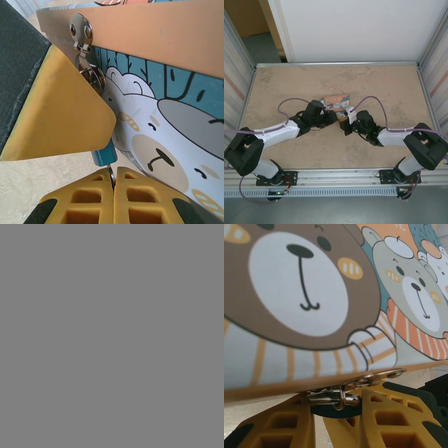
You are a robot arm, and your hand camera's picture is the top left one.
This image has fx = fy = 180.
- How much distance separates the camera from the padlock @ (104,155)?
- 83mm
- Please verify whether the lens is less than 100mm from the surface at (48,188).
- No
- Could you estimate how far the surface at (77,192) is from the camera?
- 71mm
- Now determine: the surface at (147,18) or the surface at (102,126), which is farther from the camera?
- The surface at (102,126)
